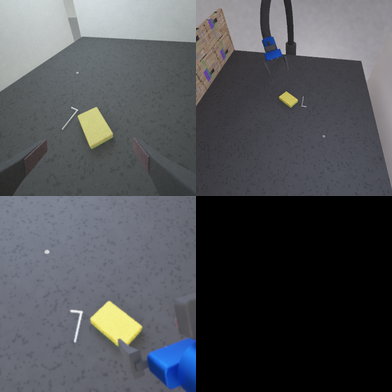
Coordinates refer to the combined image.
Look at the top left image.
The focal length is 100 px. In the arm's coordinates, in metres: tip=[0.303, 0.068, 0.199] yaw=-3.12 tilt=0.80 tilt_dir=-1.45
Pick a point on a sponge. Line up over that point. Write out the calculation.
Sponge: at (95, 128)
Going straight down, the gripper lands at: (102, 165)
Error right in the image: about -0.011 m
Error up in the image: about 0.077 m
Image right, in the arm's axes = (cos(yaw), sin(yaw)) = (cos(-3.12), sin(-3.12)) = (-1.000, -0.022)
Image up, in the arm's axes = (-sin(yaw), cos(yaw)) = (0.022, -1.000)
Move = error right * image right + error up * image up = -0.011 * (-1.000, -0.022) + 0.077 * (0.022, -1.000) = (0.013, -0.077) m
Goal = tip + move = (0.303, 0.068) + (0.013, -0.077) = (0.316, -0.009) m
Distance to move = sqrt(0.013^2 + (-0.077)^2) = 0.078 m
Lined up before the move (within 0.02 m)? 0.078 >= 0.02, so no
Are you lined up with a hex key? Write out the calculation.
Hex key: at (71, 118)
Going straight down, the gripper lands at: (102, 165)
Error right in the image: about -0.090 m
Error up in the image: about 0.127 m
Image right, in the arm's axes = (cos(yaw), sin(yaw)) = (cos(-3.12), sin(-3.12)) = (-1.000, -0.022)
Image up, in the arm's axes = (-sin(yaw), cos(yaw)) = (0.022, -1.000)
Move = error right * image right + error up * image up = -0.090 * (-1.000, -0.022) + 0.127 * (0.022, -1.000) = (0.093, -0.125) m
Goal = tip + move = (0.303, 0.068) + (0.093, -0.125) = (0.396, -0.057) m
Distance to move = sqrt(0.093^2 + (-0.125)^2) = 0.156 m
Lined up (within 0.02 m)? 0.156 >= 0.02, so no
